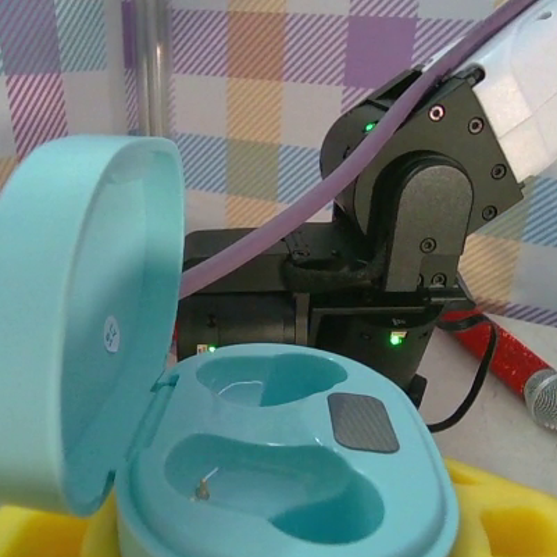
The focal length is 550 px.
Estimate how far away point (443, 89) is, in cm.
20.8
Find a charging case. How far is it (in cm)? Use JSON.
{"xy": [278, 478], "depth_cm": 6.8}
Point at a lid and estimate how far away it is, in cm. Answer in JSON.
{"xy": [74, 225], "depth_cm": 5.0}
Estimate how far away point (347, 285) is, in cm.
24.0
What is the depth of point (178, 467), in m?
0.07
